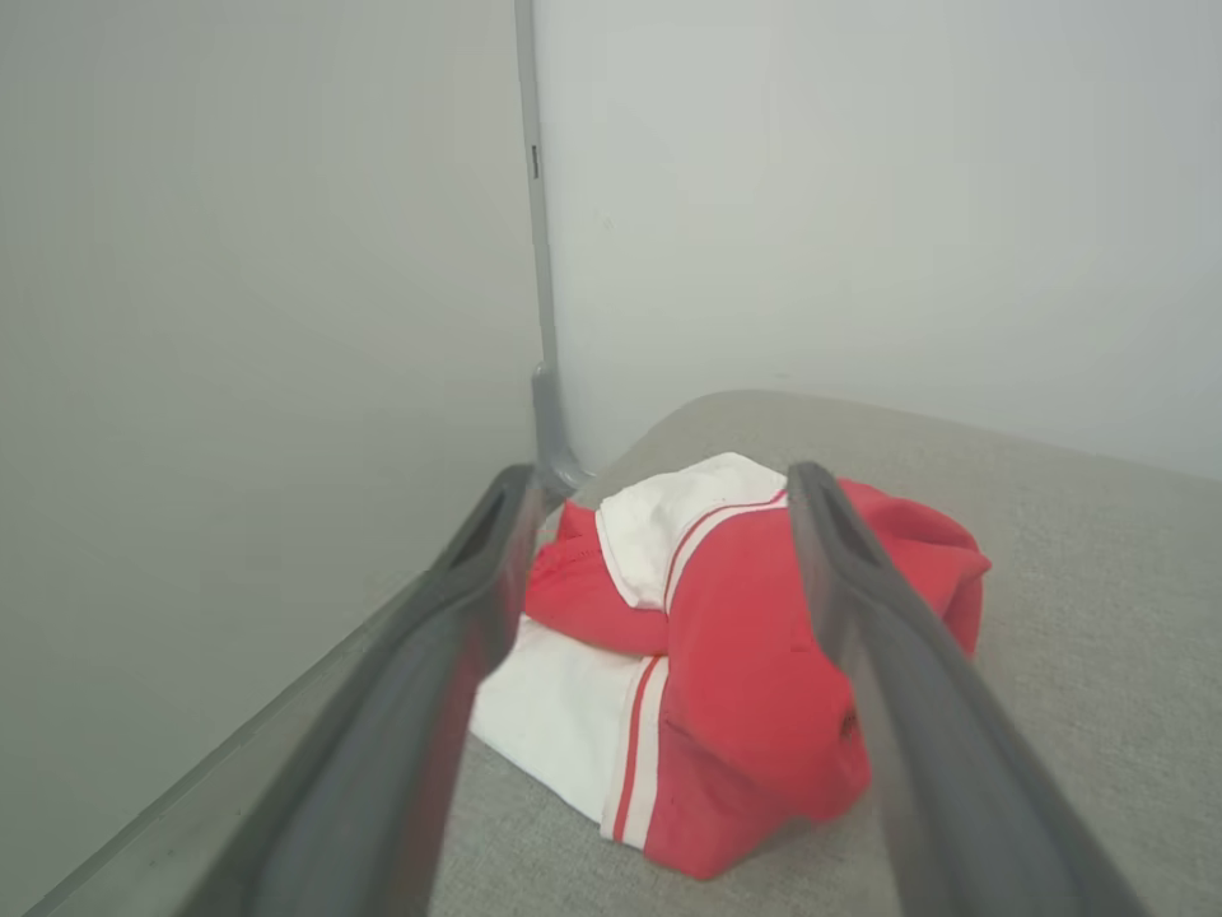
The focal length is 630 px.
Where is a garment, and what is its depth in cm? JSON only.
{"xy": [663, 702], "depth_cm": 20.9}
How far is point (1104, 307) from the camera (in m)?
0.55
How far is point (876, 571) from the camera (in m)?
0.08
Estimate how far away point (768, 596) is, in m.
0.21
